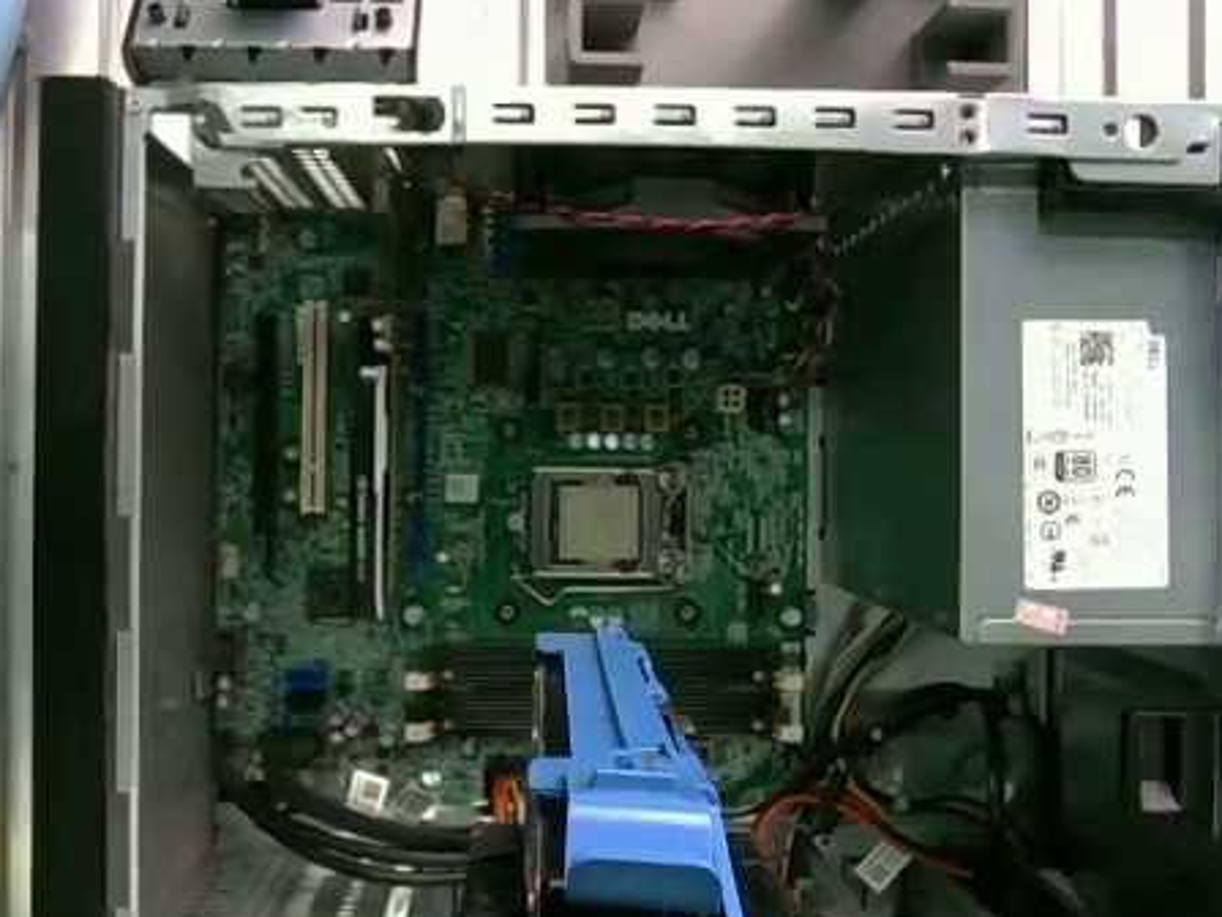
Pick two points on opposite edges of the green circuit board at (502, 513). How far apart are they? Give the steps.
Physical span ≈ 24.1 cm
Edge pixels: (222, 513), (806, 513)
Span in the image = 806 − 222 = 584 px
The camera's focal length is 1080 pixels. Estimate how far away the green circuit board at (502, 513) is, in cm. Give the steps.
Depth = focal length × physical span ÷ span in the image = 1080 × 24.1 ÷ 584 = 44.6 cm
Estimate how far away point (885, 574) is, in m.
0.379
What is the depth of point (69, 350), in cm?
28.9
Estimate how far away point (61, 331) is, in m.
0.288
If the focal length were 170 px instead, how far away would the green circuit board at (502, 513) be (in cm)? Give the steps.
Depth = focal length × physical span ÷ span in the image = 170 × 24.1 ÷ 584 = 7.0 cm
